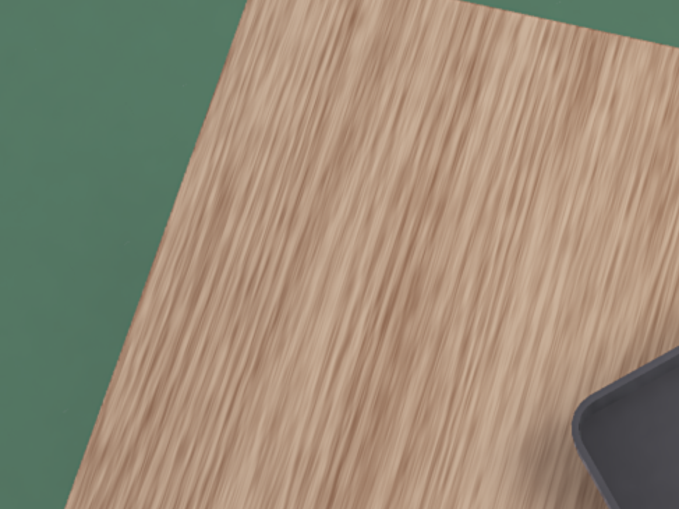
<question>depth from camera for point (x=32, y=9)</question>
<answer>Approximately 202.4 cm.</answer>
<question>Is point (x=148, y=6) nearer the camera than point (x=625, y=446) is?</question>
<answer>no</answer>
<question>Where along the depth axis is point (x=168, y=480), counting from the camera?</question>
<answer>I'd estimate 84.2 cm.</answer>
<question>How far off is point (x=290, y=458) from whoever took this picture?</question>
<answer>About 82.3 cm.</answer>
